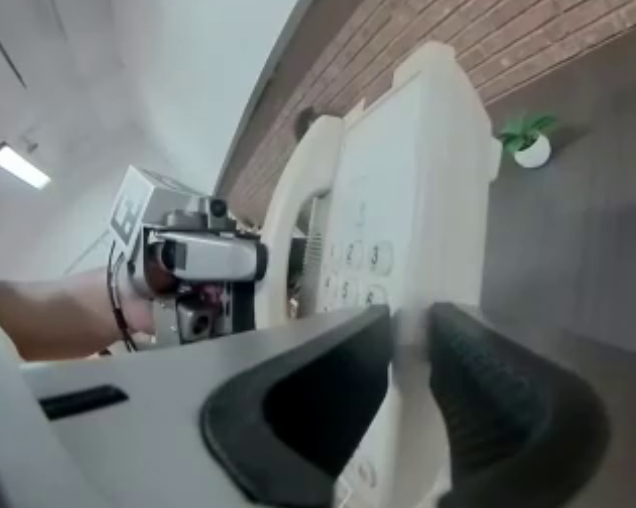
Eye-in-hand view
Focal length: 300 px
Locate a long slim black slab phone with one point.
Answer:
This image doesn't seem to have a long slim black slab phone in it.
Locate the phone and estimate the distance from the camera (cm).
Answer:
(390,194), 13.0cm
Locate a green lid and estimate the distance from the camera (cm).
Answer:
I can't answer that: there isn't a green lid in the photo.
